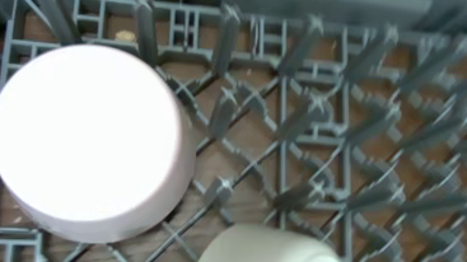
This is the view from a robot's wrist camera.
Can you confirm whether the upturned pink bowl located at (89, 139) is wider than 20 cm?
No.

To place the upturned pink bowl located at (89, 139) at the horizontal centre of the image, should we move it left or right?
Right.

